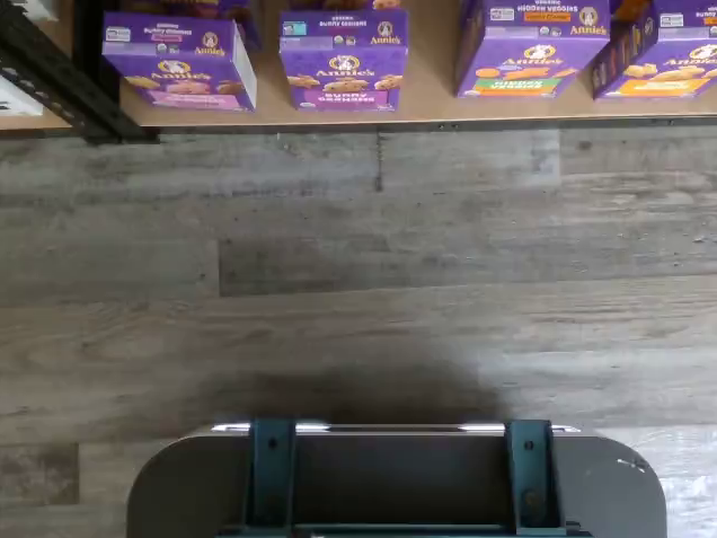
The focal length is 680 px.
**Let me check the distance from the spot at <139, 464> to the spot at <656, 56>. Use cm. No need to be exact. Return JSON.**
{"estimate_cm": 85}

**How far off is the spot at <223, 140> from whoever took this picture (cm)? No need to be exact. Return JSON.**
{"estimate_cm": 100}

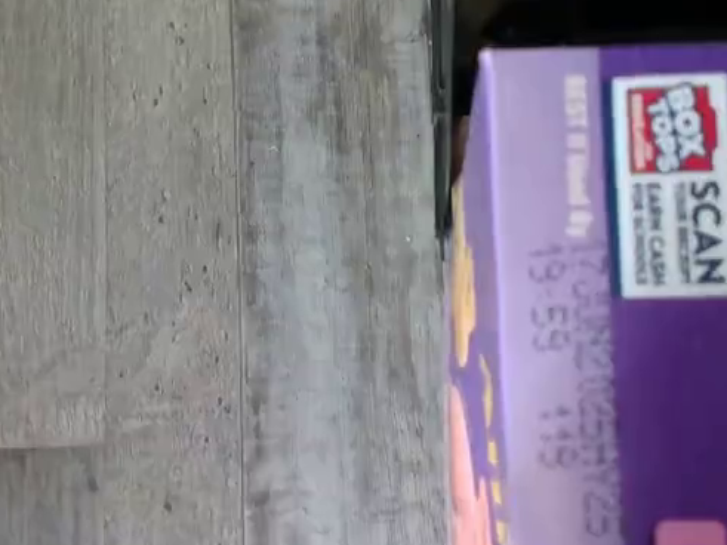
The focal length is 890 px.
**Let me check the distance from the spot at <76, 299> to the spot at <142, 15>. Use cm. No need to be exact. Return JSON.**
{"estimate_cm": 13}

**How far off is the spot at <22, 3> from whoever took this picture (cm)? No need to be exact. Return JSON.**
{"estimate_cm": 40}

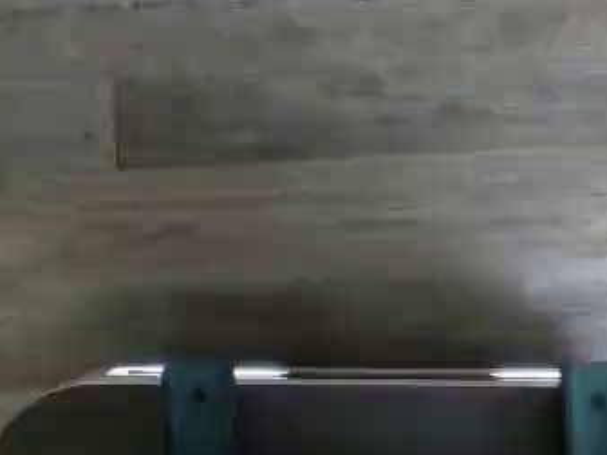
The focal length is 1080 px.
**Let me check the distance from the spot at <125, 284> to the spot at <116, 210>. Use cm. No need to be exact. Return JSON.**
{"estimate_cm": 7}

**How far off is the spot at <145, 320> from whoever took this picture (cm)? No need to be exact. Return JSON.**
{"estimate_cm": 99}

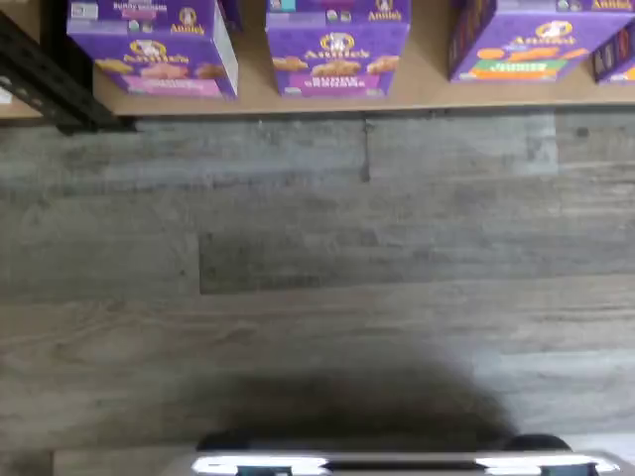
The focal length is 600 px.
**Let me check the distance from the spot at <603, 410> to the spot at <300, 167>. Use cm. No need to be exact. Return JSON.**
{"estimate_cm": 52}

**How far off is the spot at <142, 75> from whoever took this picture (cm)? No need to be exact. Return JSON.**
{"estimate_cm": 68}

